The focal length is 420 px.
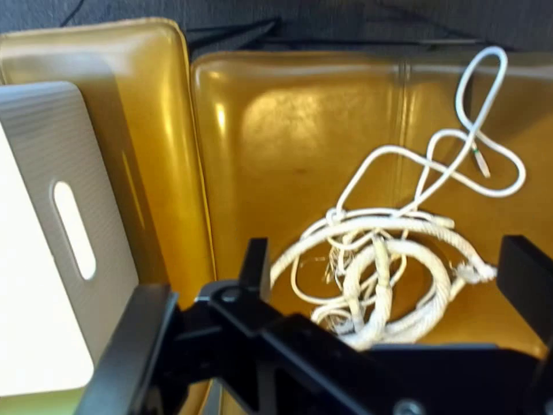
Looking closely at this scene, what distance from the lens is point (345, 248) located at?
497 millimetres

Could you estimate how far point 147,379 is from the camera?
0.087 metres

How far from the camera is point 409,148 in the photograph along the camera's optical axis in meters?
0.450

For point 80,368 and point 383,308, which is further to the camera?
point 383,308

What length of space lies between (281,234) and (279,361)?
0.415 m

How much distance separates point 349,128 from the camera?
44.9cm

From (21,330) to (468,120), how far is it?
478 millimetres

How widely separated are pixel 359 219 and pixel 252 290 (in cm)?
37.5

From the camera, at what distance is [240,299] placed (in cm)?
11.4

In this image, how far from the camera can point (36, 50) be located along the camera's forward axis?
0.465 meters

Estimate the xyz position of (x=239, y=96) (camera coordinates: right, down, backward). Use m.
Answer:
(-0.038, -0.117, -0.449)

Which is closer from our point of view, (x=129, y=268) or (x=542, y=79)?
(x=542, y=79)

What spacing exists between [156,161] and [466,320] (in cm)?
42.1

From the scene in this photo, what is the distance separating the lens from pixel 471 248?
1.561ft

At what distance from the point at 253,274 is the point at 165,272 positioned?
17.32 inches

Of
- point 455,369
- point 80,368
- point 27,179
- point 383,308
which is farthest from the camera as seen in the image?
point 383,308

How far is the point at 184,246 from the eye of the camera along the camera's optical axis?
525 mm

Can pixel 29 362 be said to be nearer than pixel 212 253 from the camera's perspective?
Yes

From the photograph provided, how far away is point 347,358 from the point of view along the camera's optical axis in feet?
0.273

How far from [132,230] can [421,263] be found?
352 mm

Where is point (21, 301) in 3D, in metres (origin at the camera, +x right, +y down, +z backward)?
(-0.226, 0.084, -0.396)

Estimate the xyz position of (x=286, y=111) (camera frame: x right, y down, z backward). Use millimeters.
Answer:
(11, -102, -450)

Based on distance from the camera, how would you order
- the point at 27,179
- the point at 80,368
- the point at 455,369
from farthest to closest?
the point at 80,368 > the point at 27,179 > the point at 455,369
